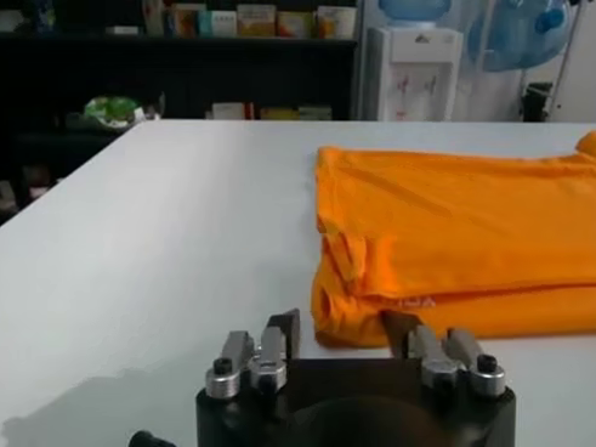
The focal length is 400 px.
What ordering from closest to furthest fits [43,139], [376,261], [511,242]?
[376,261] → [511,242] → [43,139]

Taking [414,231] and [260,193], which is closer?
[414,231]

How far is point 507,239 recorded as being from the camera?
11.96 inches

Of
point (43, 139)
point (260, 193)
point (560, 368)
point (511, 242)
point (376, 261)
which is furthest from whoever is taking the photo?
point (43, 139)

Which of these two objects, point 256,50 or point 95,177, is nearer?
point 95,177

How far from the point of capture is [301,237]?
0.321 meters

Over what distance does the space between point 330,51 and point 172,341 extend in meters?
1.691

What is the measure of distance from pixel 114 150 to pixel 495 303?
46.2 centimetres

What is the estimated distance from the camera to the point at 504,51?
143.2 cm

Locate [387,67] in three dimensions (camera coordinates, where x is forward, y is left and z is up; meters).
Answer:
(1.418, -0.322, 0.556)

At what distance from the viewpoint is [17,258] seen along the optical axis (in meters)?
0.296

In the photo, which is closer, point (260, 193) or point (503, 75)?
point (260, 193)

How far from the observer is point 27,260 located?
0.962 ft

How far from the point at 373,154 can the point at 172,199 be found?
22.3cm

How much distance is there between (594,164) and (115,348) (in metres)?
0.496

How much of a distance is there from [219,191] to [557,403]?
31.8 centimetres

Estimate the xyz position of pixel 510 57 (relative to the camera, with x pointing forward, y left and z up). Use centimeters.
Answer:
(143.5, -78.4, 61.1)

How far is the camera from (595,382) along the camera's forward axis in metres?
0.194

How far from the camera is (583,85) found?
180.8 cm

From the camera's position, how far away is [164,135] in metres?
0.558

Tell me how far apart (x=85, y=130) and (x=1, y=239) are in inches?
60.67

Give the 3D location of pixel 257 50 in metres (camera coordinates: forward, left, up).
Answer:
(1.713, 0.167, 0.731)

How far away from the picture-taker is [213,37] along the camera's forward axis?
4.969ft
